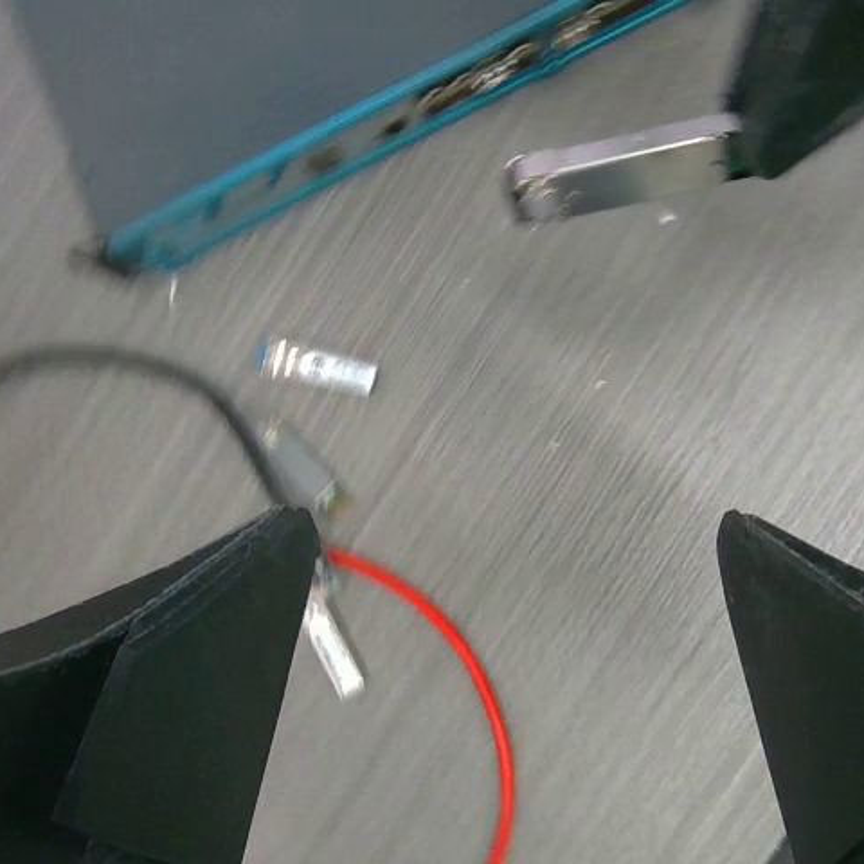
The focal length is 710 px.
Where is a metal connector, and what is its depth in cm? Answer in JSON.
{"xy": [656, 162], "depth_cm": 15.2}
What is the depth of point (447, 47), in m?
0.289
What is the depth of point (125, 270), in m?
0.337
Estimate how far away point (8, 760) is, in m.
0.061
